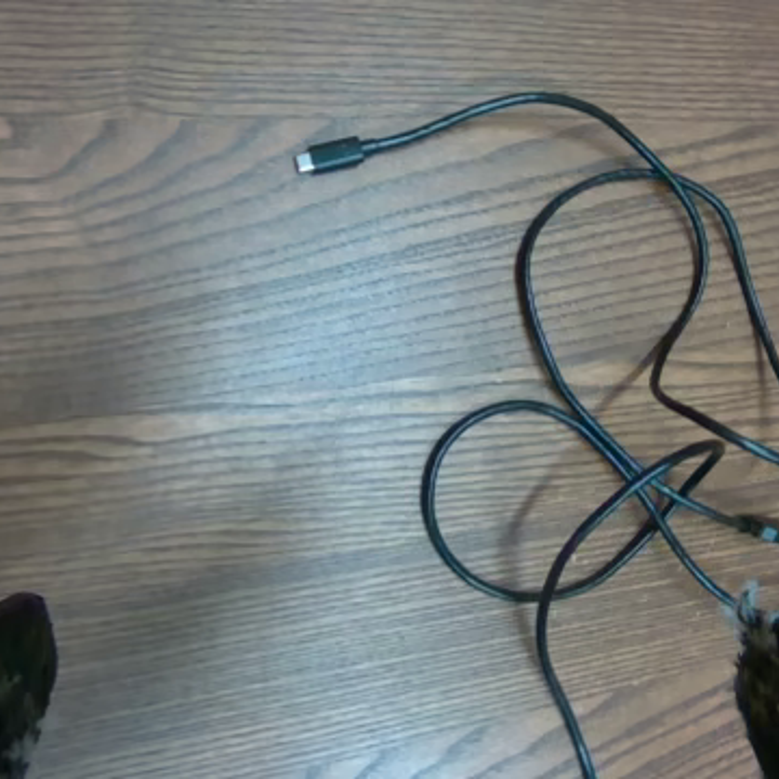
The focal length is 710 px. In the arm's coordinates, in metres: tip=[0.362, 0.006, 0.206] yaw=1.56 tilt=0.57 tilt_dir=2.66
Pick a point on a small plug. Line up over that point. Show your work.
Small plug: at (334, 154)
Spot straight below the gripper: (264, 490)
Gap right in the image ≈ 0.027 m
Gap up in the image ≈ 0.146 m
Image right, in the arm's axes = (cos(yaw), sin(yaw)) = (cos(1.56), sin(1.56)) = (0.011, 1.000)
Image up, in the arm's axes = (-sin(yaw), cos(yaw)) = (-1.000, 0.011)
Move = gap right · image right + gap up · image up = 0.027 · (0.011, 1.000) + 0.146 · (-1.000, 0.011) = (-0.146, 0.029) m
New position = tip + move = (0.362, 0.006) + (-0.146, 0.029) = (0.216, 0.035) m
Length of the move = √((-0.146)² + 0.029²) = 0.149 m
Already lined up (within 0.02 m)? 0.149 ≥ 0.02, so no
